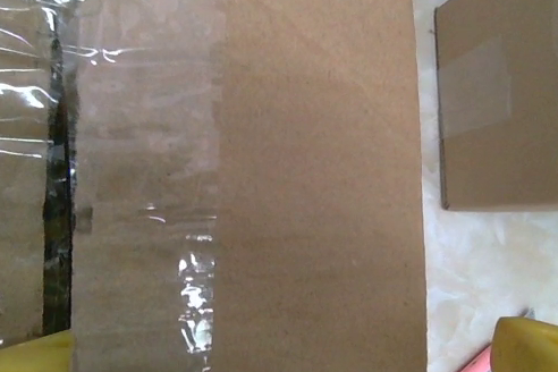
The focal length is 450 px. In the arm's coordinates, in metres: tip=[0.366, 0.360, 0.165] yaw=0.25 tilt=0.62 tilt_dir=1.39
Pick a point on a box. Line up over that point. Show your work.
Box: pixel (556, 47)
Where the gripper would land: (231, 266)
Offset right in the image ≈ 0.127 m
Offset up in the image ≈ 0.100 m
Image right, in the arm's axes = (cos(yaw), sin(yaw)) = (cos(0.25), sin(0.25)) = (0.969, 0.247)
Image up, in the arm's axes = (-sin(yaw), cos(yaw)) = (-0.247, 0.969)
Move = offset right * image right + offset up * image up = 0.127 * (0.969, 0.247) + 0.100 * (-0.247, 0.969) = (0.098, 0.128) m
Target = tip + move = (0.366, 0.360) + (0.098, 0.128) = (0.464, 0.488) m
Length of the move = sqrt(0.098^2 + 0.128^2) = 0.161 m
Lined up before the move (within 0.02 m)? 0.161 >= 0.02, so no
